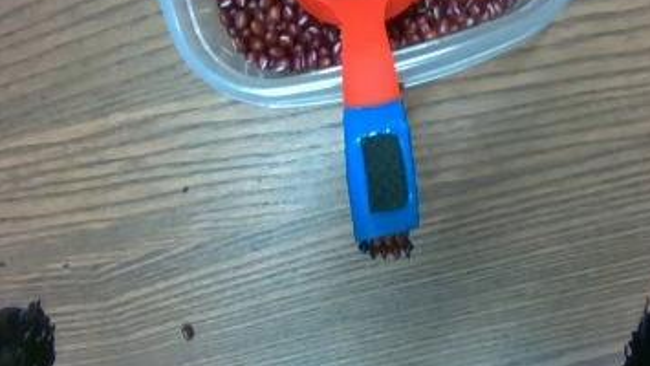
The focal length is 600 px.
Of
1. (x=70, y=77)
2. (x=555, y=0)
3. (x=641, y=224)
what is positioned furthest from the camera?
(x=70, y=77)

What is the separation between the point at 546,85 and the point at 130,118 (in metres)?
0.21

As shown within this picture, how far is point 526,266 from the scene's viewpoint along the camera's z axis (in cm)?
28.8

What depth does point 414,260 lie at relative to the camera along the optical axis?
0.29 meters

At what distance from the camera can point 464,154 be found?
285mm

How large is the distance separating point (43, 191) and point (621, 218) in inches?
11.36

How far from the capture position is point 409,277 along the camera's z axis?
296mm

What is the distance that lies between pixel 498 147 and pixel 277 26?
11.9 cm

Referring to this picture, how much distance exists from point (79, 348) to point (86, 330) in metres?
0.01

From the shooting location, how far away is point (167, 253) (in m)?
0.31

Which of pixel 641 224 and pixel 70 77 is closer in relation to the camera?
pixel 641 224

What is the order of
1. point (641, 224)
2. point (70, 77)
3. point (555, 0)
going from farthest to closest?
point (70, 77), point (641, 224), point (555, 0)

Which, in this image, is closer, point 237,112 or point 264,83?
point 264,83

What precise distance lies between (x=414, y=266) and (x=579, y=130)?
0.10 m

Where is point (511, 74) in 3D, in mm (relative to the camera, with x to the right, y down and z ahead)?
(89, -52, 277)

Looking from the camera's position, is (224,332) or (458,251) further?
(224,332)

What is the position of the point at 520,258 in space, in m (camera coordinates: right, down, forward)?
(0.094, 0.036, 0.288)

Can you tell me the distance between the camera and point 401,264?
0.29m

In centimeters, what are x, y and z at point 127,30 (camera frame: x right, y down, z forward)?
(-10.0, -7.7, 29.7)

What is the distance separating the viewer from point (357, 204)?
20.0 centimetres

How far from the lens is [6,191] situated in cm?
31.6

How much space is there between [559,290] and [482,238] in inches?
1.73

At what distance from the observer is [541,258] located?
28.6 centimetres
